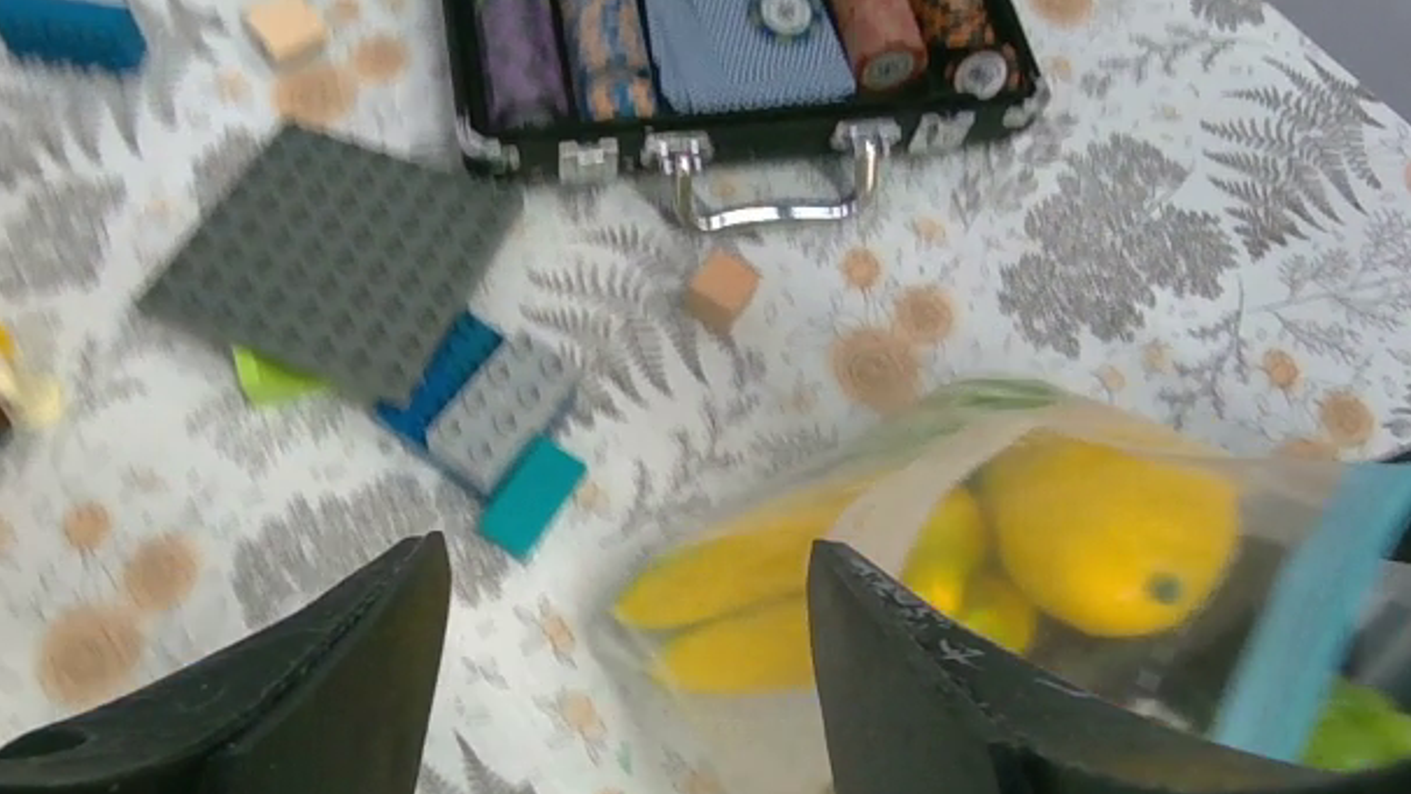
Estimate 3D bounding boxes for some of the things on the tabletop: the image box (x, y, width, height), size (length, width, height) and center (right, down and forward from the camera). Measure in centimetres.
1. wooden cube: [685, 251, 74, 87], [3.0, 2.7, 2.5], [0.7, -4.7, 47.7] cm

